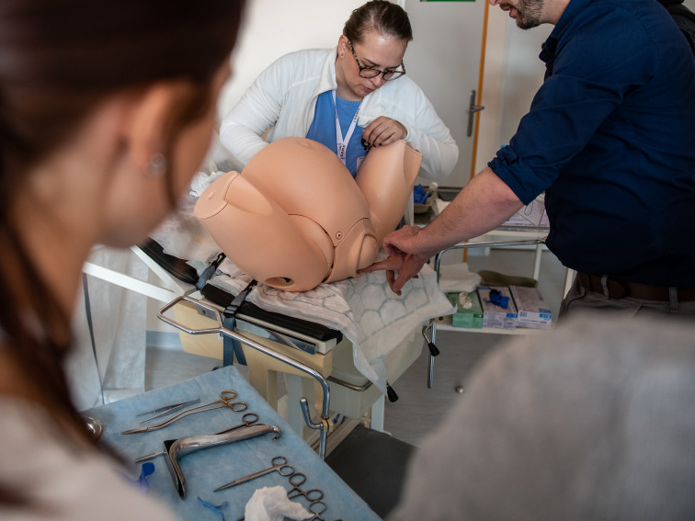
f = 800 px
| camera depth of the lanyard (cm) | 212 |
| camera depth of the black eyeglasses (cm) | 202 |
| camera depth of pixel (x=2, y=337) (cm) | 76 |
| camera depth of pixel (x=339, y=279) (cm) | 162 |
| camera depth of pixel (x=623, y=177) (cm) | 154 |
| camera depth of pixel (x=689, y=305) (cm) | 160 |
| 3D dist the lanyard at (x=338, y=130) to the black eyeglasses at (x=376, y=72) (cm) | 19 |
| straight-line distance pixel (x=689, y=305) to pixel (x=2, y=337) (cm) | 140 |
